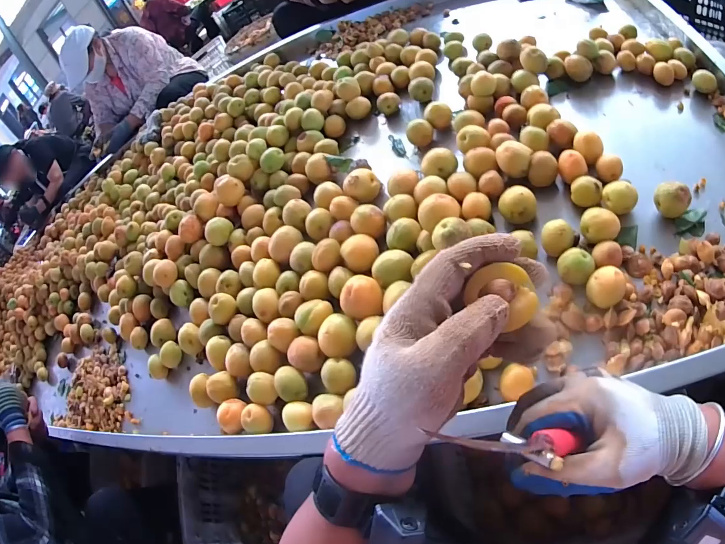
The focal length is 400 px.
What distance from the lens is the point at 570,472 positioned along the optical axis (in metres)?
0.182

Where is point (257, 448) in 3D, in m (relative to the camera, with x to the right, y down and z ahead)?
(-0.139, 0.206, 0.438)

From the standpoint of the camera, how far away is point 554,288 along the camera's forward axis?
40.1 cm

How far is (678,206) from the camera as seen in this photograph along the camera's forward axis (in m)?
0.342

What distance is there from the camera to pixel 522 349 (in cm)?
24.2

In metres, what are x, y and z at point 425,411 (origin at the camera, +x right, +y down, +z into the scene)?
(0.032, 0.078, 0.212)

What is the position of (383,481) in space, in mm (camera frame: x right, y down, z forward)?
(6, 141, 244)

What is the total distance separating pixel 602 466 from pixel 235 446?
0.415 meters

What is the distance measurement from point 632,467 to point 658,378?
0.458ft

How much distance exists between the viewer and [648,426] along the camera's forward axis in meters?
0.177

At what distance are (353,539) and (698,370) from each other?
1.063 feet

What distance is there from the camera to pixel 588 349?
0.371 m

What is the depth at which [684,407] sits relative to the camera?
183 millimetres

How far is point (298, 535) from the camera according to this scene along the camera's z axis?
0.867 ft

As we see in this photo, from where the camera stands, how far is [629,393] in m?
0.192
